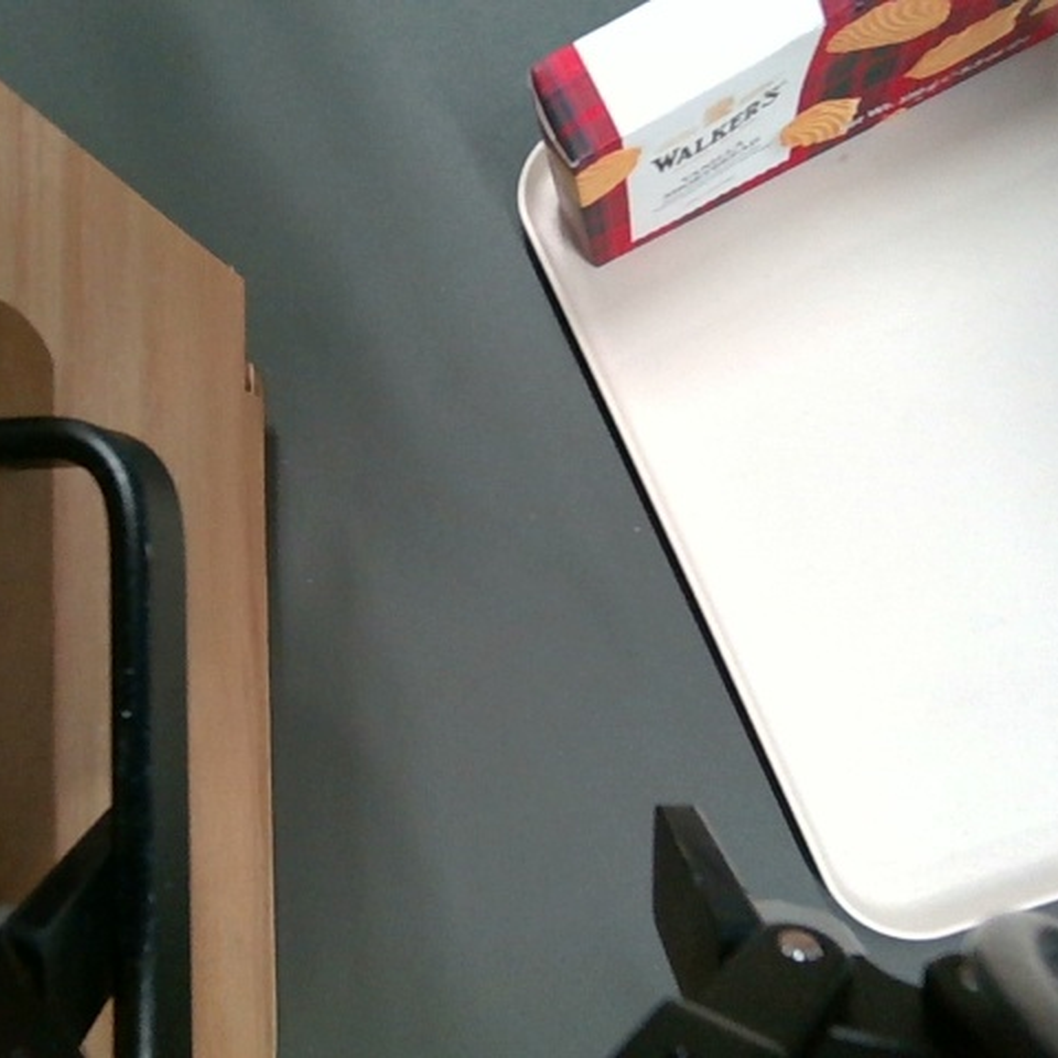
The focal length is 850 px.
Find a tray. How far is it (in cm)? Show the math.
Location: (867, 375)
Opposite edges: (842, 147), (1042, 899)
Apparent size = √((1042 - 842)² + (899 - 147)²) = 778 px
Actual size ≈ 32.4 cm
Depth = focal length × actual size / apparent size = 850 × 32.4 / 778 = 35.4 cm
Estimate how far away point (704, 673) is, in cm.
37.3
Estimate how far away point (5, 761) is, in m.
0.151
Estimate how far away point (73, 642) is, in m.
0.175
